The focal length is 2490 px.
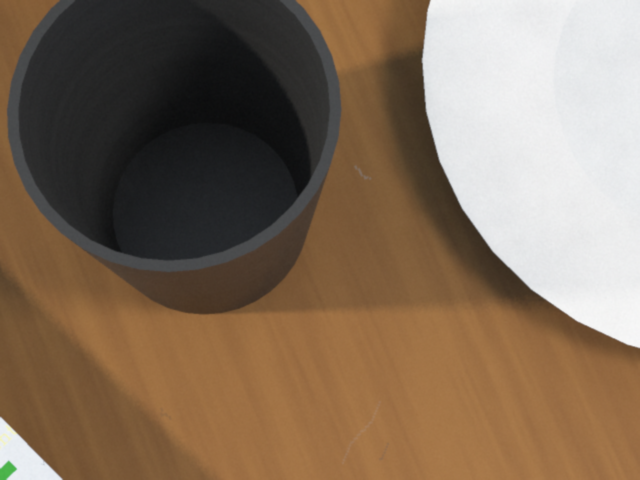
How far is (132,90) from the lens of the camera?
723 millimetres

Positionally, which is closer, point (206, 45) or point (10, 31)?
point (206, 45)

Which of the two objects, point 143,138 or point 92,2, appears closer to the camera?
point 92,2

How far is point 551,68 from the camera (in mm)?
755

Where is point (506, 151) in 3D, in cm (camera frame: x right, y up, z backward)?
(5.5, 2.6, -74.0)

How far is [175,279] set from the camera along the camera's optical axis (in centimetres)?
66.0

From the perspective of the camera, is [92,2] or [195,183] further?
[195,183]

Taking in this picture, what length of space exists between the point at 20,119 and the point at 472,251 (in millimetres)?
156

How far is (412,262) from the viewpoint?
745 millimetres

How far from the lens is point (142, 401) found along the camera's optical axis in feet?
2.42

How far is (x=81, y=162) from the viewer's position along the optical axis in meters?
0.71

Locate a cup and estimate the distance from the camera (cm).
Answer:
[178, 140], 75.4 cm

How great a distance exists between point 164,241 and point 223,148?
1.33 inches

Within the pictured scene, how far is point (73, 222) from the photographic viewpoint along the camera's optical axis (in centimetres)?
67.6

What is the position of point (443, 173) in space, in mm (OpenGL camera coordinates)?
(37, 20, -752)

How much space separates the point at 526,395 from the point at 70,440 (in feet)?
0.44

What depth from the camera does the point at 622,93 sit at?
752 millimetres

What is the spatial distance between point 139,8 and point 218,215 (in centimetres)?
8.6
